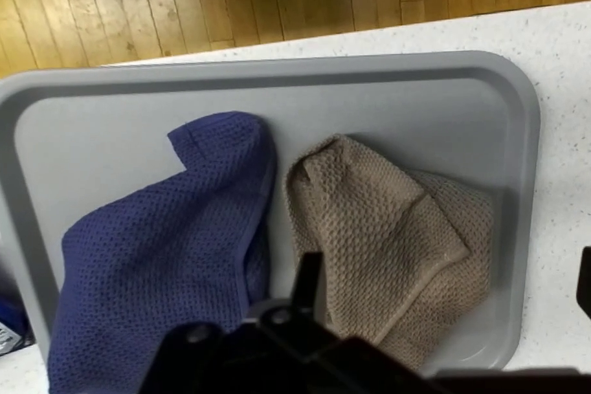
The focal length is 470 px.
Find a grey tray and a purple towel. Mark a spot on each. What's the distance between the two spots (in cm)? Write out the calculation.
Grey tray: at (72, 147), depth ≈ 35.5 cm
Purple towel: at (167, 256), depth ≈ 35.5 cm
Difference across the image ≈ 10.8 cm
Depth difference = 35.5 - 35.5 = 0.0 cm
Straight-line distance = √(difference across the image² + depth difference²) = √(10.8² + 0.0²) = 10.8 cm
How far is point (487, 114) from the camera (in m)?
0.38
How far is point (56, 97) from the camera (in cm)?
34.1
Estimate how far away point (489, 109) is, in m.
0.37
